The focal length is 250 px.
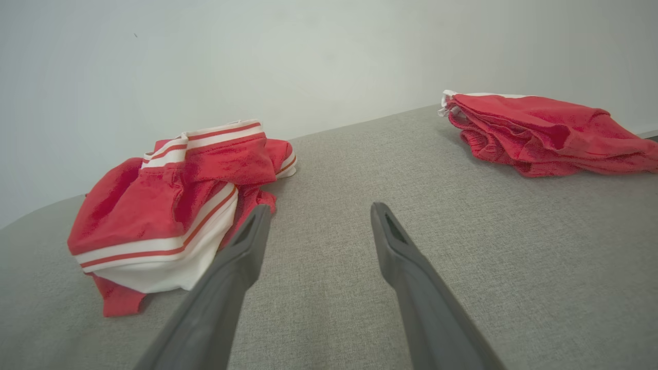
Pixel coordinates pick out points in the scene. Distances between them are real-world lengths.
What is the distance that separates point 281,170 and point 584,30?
2.522ft

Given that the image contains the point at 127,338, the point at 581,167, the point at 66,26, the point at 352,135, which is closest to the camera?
the point at 127,338

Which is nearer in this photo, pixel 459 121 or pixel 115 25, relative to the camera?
pixel 459 121

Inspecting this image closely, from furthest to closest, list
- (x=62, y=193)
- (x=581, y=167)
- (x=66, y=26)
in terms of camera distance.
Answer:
1. (x=62, y=193)
2. (x=66, y=26)
3. (x=581, y=167)

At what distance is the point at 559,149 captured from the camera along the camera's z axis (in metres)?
0.198

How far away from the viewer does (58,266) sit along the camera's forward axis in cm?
27.1

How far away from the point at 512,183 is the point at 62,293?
456 mm

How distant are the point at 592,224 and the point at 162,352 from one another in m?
0.274

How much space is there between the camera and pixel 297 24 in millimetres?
517

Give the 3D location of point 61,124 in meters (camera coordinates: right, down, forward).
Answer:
(-0.663, -0.196, 0.579)

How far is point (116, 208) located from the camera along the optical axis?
201 mm

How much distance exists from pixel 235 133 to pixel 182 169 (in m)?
0.061

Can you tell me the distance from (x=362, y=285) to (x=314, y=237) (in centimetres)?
6.6

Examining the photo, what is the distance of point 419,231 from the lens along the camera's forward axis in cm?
21.2

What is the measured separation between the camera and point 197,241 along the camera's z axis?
0.663 ft

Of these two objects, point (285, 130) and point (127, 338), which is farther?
point (285, 130)

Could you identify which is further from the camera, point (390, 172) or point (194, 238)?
point (390, 172)

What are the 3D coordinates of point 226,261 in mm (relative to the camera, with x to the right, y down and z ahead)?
(-33, 18, 79)

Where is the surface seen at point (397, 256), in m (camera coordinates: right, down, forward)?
(0.022, 0.017, 0.082)

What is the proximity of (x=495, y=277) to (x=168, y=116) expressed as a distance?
70.7 cm

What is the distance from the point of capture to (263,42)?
53.0 centimetres

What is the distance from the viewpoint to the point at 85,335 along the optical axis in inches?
7.78

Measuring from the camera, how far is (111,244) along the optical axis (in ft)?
0.601
